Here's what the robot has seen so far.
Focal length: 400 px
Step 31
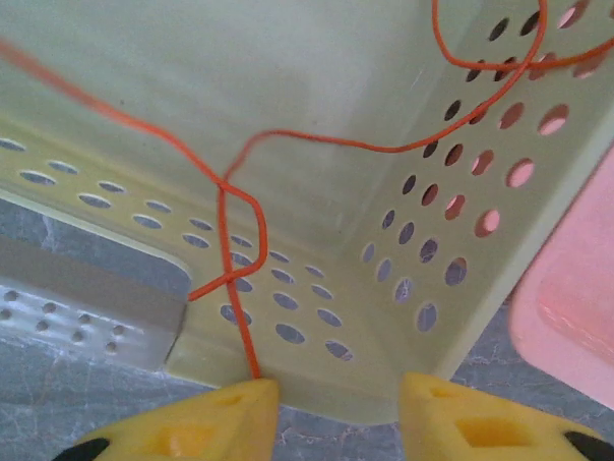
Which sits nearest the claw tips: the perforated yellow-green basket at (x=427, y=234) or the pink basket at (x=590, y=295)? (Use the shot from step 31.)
the perforated yellow-green basket

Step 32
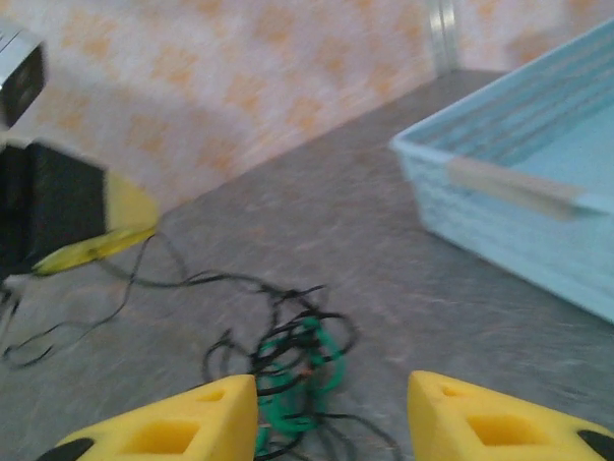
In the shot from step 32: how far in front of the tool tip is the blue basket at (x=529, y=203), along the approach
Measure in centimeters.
11.6 centimeters

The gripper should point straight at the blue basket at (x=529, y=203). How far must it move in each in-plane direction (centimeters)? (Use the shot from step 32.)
right 9.9 centimeters and up 0.3 centimeters

